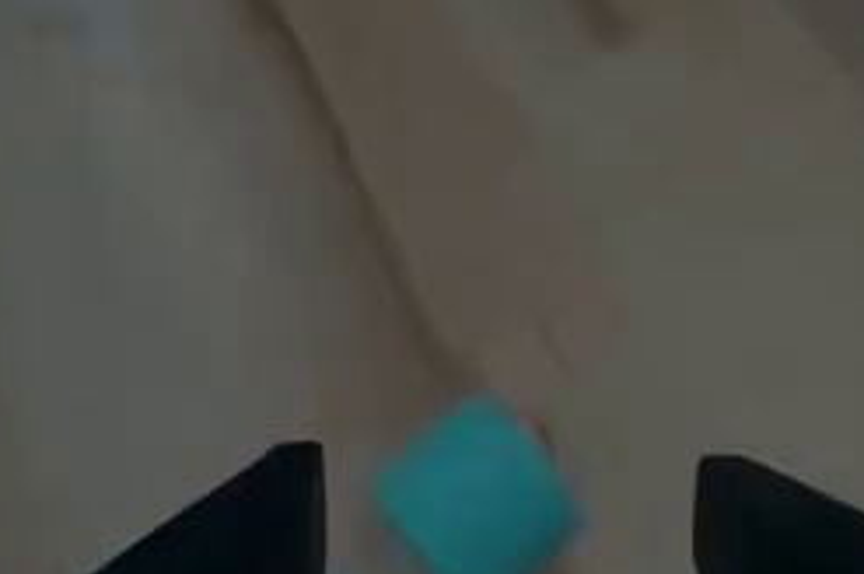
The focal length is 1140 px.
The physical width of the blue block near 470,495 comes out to 31 mm.
